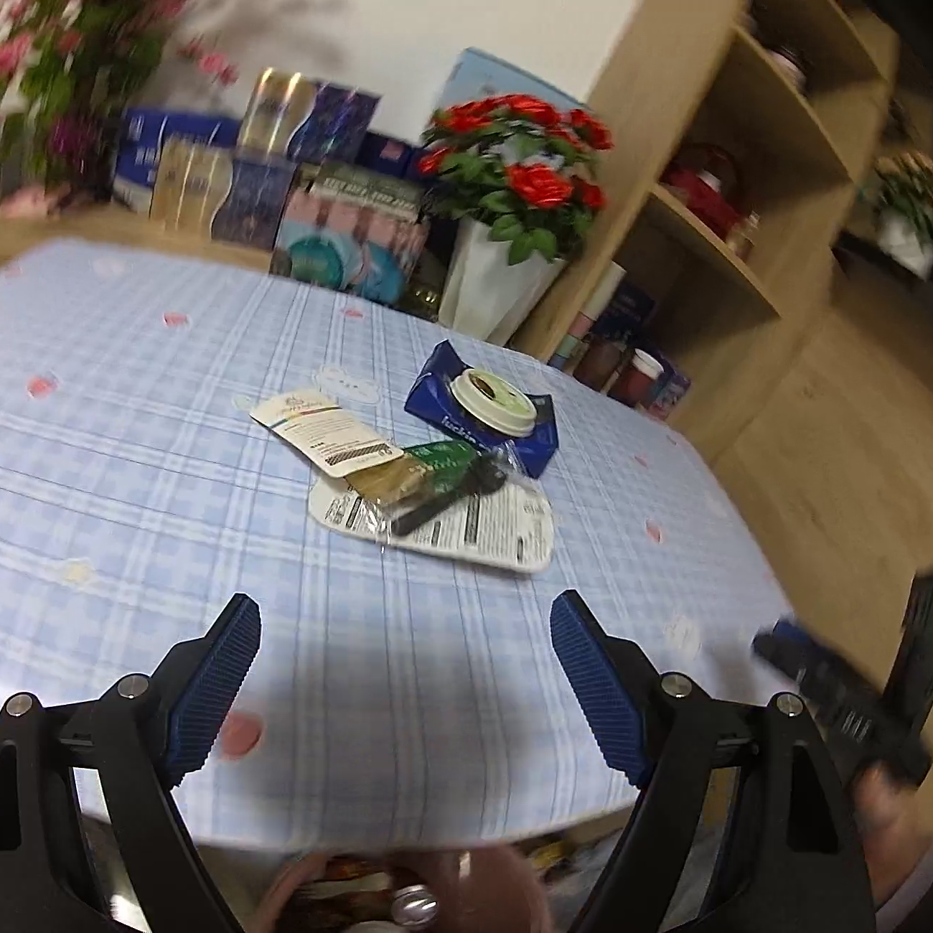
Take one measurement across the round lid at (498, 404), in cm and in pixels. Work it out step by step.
Actual size: about 8.8 cm
Opposite edges: (456, 376), (533, 428)
Size in the image = sqrt((533 - 456)^2 + (428 - 376)^2) = 93 px
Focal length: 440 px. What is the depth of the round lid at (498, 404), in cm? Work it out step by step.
Distance = focal length * actual size / size in the image = 440 * 8.8 / 93 = 41.6 cm
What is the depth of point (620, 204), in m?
0.501
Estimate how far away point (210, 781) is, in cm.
15.1
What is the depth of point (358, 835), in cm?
16.4
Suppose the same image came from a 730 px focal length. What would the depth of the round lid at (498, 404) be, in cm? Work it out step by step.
Distance = focal length * actual size / size in the image = 730 * 8.8 / 93 = 69.1 cm
